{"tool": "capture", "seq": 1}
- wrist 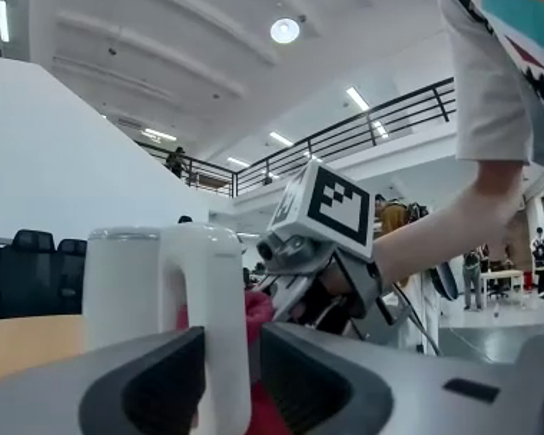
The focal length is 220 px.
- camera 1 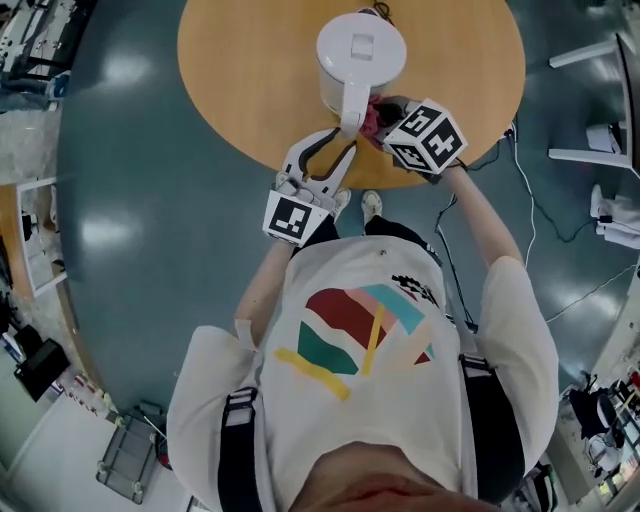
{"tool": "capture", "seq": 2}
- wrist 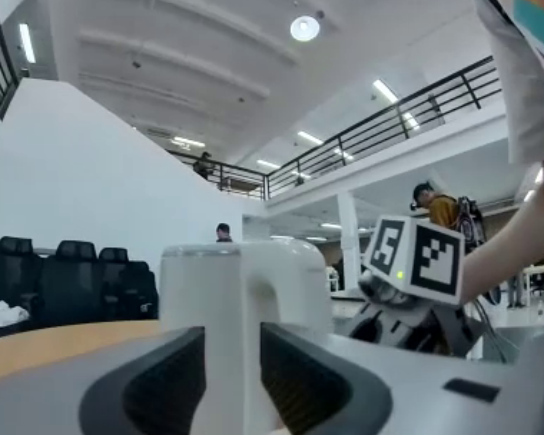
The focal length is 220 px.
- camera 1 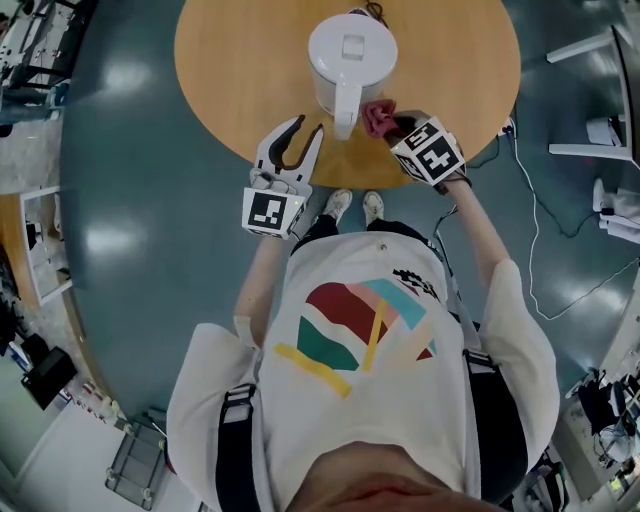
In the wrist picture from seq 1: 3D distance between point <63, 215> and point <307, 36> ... 19.9 feet
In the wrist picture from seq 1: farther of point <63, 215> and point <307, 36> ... point <307, 36>
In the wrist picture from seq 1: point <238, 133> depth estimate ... 20.4 feet
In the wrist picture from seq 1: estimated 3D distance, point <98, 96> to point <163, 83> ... 7.2 feet
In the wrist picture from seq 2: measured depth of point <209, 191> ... 11.8 feet
